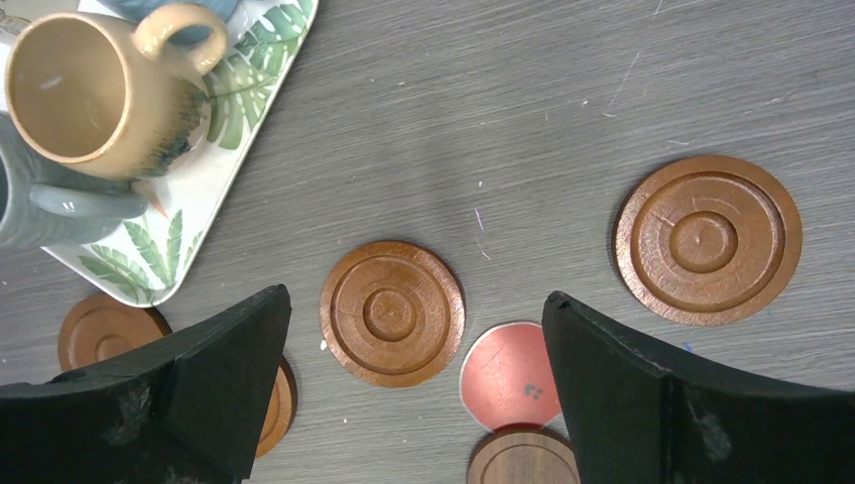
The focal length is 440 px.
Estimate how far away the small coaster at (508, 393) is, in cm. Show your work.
Real size ≈ 7.4 cm
Edge pixels: (493, 327), (515, 423)
Size in pixels = √((515 - 493)² + (423 - 327)²) = 98 px
Depth = focal length · real size / size in pixels = 440 · 7.4 / 98 = 33.2 cm
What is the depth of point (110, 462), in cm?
6.5
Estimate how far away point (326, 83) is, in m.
0.32
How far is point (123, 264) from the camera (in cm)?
36.0
